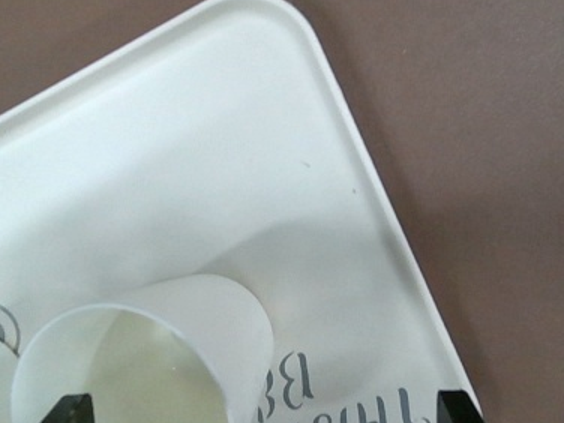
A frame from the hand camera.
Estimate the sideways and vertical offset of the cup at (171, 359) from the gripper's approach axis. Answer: Left: 4.6 cm, down: 2.4 cm.
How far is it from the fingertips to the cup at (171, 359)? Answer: Roughly 10.0 cm.
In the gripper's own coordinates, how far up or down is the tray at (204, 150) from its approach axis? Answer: Up: 6.6 cm.
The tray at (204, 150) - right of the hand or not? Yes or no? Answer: No.
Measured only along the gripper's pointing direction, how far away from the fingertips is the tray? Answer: Roughly 9.4 cm.
